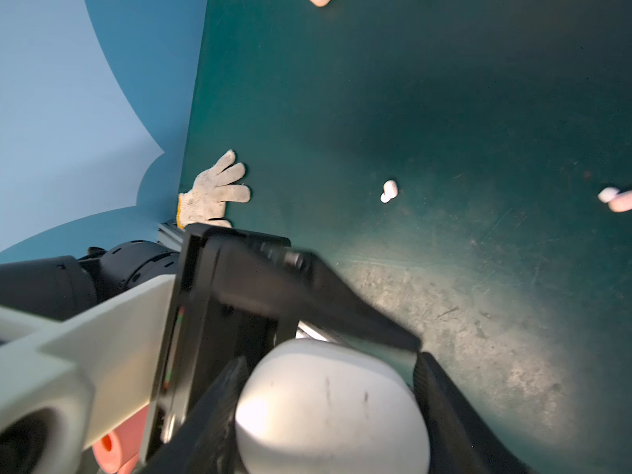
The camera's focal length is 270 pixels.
[INFO] depth of the spot at [565, 214]: 25 cm.
[INFO] the spot at [92, 63] observed depth: 46 cm.
[INFO] the spot at [459, 42] distance to camera: 29 cm.
[INFO] measured depth of the white charging case at [330, 419]: 8 cm.
